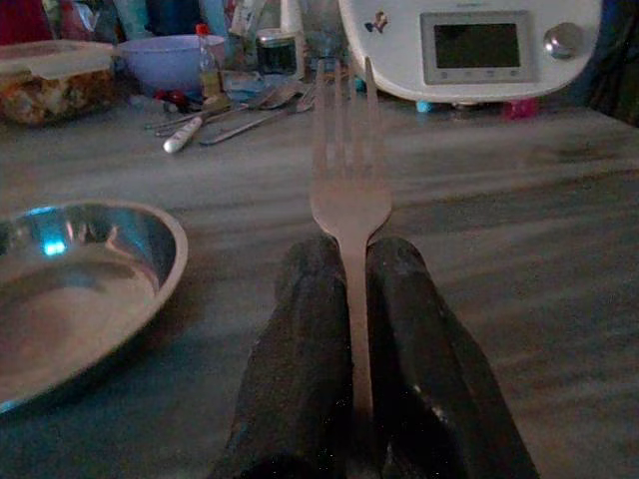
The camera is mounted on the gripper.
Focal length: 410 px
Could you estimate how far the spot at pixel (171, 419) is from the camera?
~5.6 inches
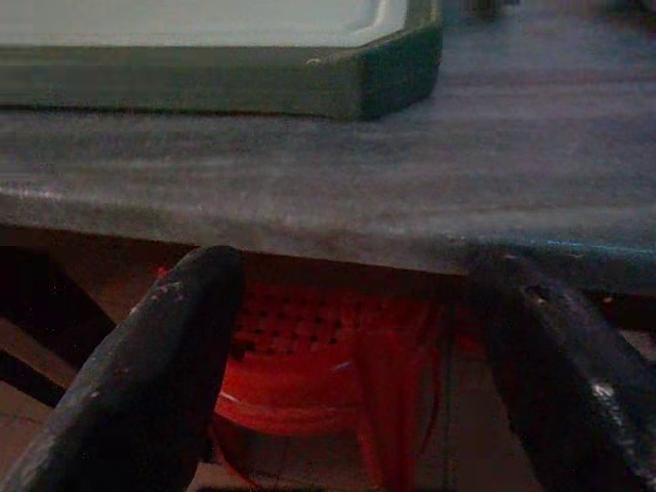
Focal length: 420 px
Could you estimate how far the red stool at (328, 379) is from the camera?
~13.7 inches
